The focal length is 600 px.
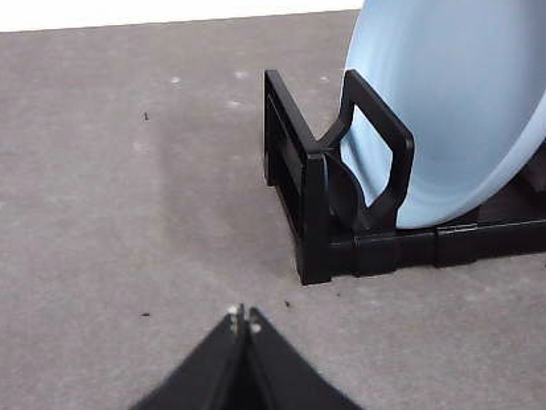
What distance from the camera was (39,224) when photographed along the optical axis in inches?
14.41

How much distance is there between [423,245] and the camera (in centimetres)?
32.7

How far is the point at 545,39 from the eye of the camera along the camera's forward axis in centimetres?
27.9

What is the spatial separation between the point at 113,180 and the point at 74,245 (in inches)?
2.97

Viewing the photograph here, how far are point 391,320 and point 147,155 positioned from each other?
8.99 inches

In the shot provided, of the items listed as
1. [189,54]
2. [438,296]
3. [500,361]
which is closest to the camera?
[500,361]

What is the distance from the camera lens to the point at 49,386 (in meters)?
0.26

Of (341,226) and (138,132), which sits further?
(138,132)

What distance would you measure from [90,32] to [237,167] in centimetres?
37.3

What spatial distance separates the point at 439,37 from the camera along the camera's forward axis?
36.5cm

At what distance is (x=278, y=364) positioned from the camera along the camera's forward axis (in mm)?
101

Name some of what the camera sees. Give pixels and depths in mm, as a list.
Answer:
- blue plate [479,53]: 328 mm

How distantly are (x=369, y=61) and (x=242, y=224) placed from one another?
0.14 metres

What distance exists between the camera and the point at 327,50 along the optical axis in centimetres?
63.2

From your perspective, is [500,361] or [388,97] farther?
[388,97]

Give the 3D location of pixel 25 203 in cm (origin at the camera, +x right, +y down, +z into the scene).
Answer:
(-16.1, -0.1, 38.5)

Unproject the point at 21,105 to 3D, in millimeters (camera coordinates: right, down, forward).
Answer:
(-221, -88, 521)

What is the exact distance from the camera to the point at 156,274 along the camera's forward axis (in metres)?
0.33
